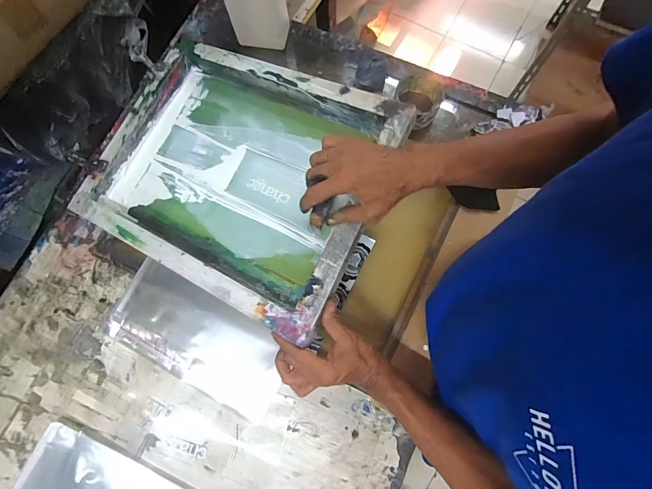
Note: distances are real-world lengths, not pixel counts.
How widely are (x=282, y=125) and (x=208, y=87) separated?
0.576ft

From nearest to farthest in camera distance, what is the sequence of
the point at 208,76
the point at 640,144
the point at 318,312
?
the point at 640,144, the point at 318,312, the point at 208,76

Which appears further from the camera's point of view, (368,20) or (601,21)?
(368,20)

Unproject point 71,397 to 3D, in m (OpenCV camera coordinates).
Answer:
(-0.399, 0.240, 0.516)

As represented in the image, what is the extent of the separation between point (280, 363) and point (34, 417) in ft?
1.364

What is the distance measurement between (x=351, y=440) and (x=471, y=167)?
0.419 meters

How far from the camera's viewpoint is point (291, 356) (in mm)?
412

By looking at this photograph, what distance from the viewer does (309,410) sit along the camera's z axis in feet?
1.654

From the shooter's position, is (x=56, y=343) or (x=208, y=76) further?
(x=208, y=76)

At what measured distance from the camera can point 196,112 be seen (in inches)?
23.14

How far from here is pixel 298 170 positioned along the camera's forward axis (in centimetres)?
51.5

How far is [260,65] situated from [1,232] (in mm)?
686

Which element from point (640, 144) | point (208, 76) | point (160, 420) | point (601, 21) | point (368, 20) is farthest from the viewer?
point (368, 20)

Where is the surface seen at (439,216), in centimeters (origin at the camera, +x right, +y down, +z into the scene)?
(19.4, -4.8, 56.2)

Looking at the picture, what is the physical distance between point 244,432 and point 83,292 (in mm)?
352

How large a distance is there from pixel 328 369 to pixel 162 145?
47.6 centimetres

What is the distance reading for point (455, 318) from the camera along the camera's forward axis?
0.352 meters

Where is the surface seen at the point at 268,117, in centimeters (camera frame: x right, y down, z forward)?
(-9.8, -21.7, 56.0)

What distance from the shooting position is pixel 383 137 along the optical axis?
0.460 m

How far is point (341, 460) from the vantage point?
1.600 feet

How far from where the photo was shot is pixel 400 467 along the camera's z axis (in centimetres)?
48.3

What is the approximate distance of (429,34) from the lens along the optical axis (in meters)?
1.576

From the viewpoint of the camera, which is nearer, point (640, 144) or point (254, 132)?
point (640, 144)
